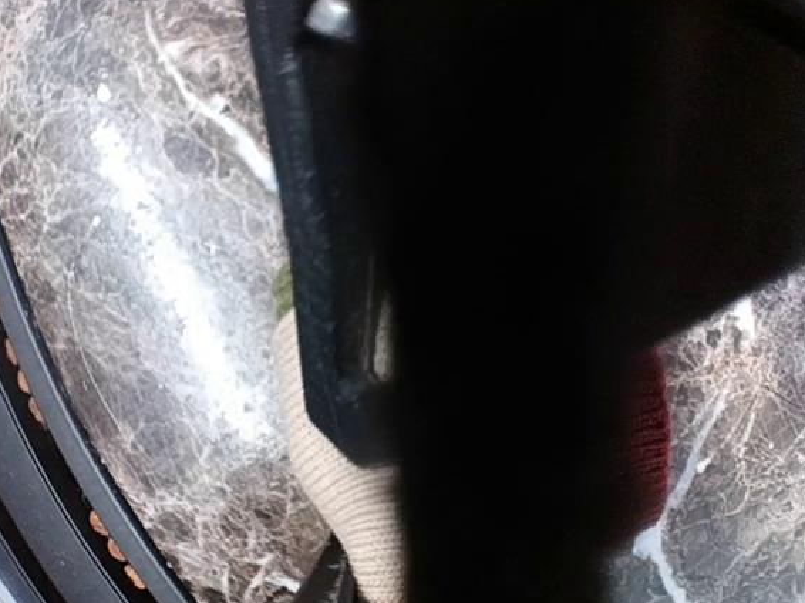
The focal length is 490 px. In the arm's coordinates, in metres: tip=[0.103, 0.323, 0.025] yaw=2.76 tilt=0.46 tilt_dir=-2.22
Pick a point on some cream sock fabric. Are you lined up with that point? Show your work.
Cream sock fabric: at (352, 495)
Where the gripper would land: (396, 453)
Offset right in the picture ≈ -0.009 m
Offset up in the picture ≈ 0.000 m
Picture right, in the arm's axes = (cos(yaw), sin(yaw)) = (cos(2.76), sin(2.76)) = (-0.928, 0.372)
Picture up, in the arm's axes = (-sin(yaw), cos(yaw)) = (-0.372, -0.928)
Move = offset right × picture right + offset up × picture up = -0.009 × (-0.928, 0.372) + 0.000 × (-0.372, -0.928) = (0.008, -0.003) m
Goal = tip + move = (0.103, 0.323) + (0.008, -0.003) = (0.111, 0.320) m
Length of the move = √(0.008² + (-0.003)²) = 0.009 m
Lined up (within 0.02 m)? 0.009 < 0.02, so yes
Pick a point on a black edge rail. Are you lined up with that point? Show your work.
Black edge rail: at (96, 595)
Where the gripper would land: (396, 453)
Offset right in the picture ≈ -0.082 m
Offset up in the picture ≈ -0.060 m
Picture right, in the arm's axes = (cos(yaw), sin(yaw)) = (cos(2.76), sin(2.76)) = (-0.928, 0.372)
Picture up, in the arm's axes = (-sin(yaw), cos(yaw)) = (-0.372, -0.928)
Move = offset right × picture right + offset up × picture up = -0.082 × (-0.928, 0.372) + (-0.060) × (-0.372, -0.928) = (0.098, 0.025) m
Goal = tip + move = (0.103, 0.323) + (0.098, 0.025) = (0.201, 0.348) m
Length of the move = √(0.098² + 0.025²) = 0.101 m
Lined up (within 0.02 m)? 0.101 ≥ 0.02, so no
